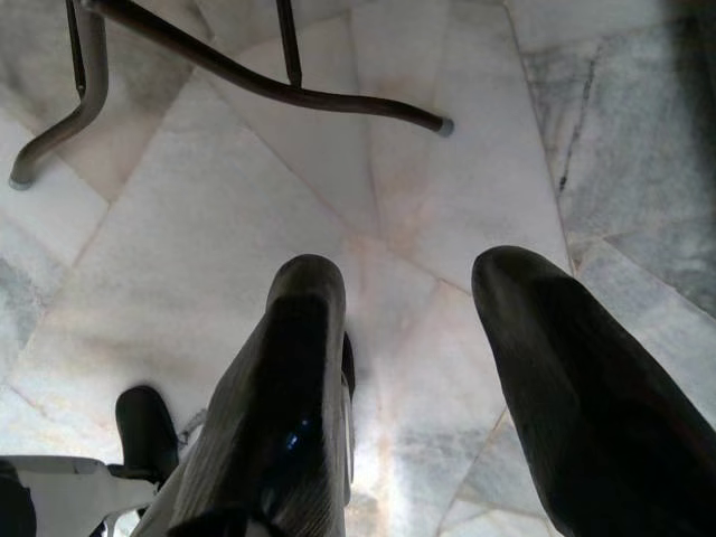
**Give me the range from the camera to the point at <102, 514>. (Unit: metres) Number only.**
0.411

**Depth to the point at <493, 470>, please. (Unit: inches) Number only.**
24.6

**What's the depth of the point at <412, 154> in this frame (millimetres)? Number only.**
654

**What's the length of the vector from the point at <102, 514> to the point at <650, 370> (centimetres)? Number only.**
48.9

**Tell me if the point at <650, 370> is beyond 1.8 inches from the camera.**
yes

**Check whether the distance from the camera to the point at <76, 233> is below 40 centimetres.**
no

